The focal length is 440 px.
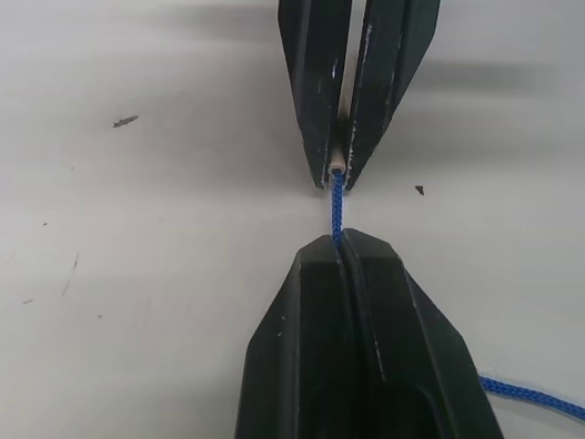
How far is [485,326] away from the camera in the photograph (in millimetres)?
95

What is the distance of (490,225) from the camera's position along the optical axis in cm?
10.8

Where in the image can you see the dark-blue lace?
(335, 208)

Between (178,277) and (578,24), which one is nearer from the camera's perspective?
(178,277)

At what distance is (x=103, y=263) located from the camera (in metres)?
0.11

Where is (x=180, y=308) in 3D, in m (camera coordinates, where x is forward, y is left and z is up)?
(0.102, 0.026, -0.021)

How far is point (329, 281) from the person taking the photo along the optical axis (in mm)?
72

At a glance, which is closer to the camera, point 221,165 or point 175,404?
point 175,404

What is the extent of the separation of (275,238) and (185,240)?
2.3 cm

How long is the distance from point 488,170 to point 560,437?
0.06 m

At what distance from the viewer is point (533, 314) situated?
9.7cm

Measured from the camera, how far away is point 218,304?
0.10m

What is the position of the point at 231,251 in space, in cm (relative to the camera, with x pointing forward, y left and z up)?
(10.9, 1.5, -0.8)

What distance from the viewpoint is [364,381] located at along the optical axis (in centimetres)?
6.1

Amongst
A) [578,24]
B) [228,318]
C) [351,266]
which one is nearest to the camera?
[351,266]

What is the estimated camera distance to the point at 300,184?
0.382 ft
